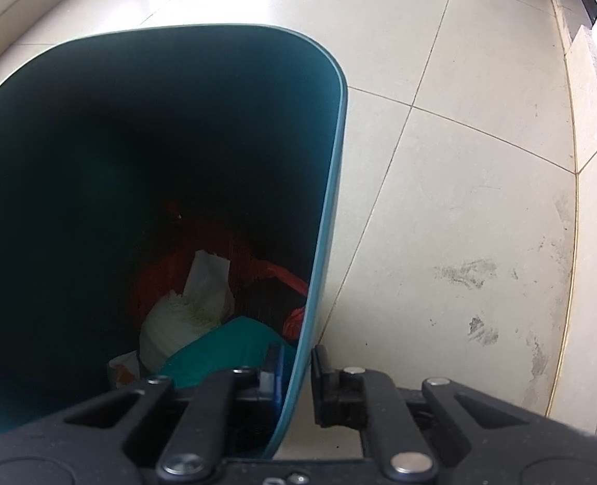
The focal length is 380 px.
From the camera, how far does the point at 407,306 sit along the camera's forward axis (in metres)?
0.395

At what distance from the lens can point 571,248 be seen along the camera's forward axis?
1.367 feet

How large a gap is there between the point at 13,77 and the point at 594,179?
0.619 m

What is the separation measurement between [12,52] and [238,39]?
1.008 m

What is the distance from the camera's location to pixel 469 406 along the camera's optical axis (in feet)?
0.254

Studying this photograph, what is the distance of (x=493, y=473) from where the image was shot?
49 millimetres

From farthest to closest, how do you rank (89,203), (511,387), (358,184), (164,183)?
(358,184) > (511,387) > (164,183) > (89,203)

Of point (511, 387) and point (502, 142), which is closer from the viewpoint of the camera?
point (511, 387)

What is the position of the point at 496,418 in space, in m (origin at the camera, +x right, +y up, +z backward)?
(0.044, -0.038, -0.070)

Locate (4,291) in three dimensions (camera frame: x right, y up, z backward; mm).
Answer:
(-188, -28, -192)

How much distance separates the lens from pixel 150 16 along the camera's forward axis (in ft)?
2.286

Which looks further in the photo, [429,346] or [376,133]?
[376,133]

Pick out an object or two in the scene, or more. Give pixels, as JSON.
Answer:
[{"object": "teal bin", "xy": [333, 157]}]

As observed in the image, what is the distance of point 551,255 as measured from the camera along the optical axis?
1.359 ft

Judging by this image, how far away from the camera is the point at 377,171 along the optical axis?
475 mm

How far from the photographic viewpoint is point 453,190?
1.510 feet

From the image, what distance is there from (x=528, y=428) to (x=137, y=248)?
0.311 metres

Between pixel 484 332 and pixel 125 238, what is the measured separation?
36.6cm
